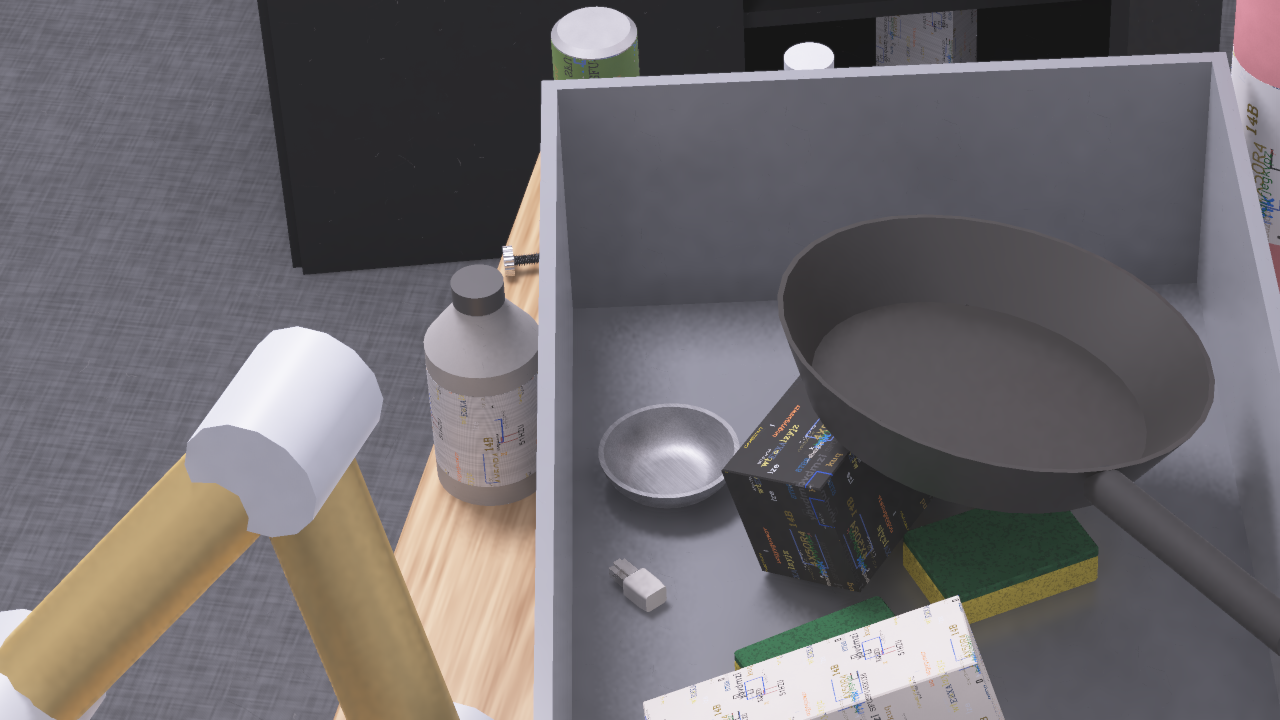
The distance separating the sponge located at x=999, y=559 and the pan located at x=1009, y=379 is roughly 0.1 metres.
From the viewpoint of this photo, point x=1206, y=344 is 2.2 metres away.
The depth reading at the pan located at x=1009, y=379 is 2.1 metres.
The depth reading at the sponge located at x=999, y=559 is 2.1 metres.
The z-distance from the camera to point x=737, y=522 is 2.1 metres.
